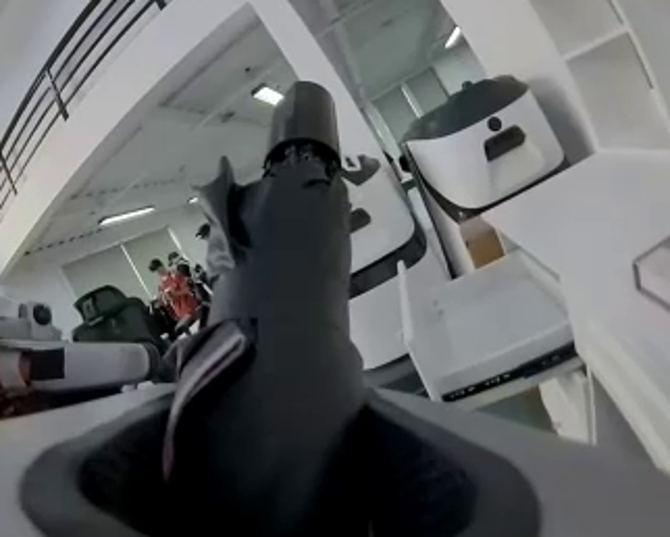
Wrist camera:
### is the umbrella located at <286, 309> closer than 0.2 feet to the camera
No.

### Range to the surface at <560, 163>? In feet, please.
3.5

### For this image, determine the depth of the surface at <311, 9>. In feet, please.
7.4

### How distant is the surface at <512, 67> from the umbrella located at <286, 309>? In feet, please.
6.0

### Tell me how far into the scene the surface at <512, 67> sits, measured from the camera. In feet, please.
4.3

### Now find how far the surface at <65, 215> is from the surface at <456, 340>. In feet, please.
15.9

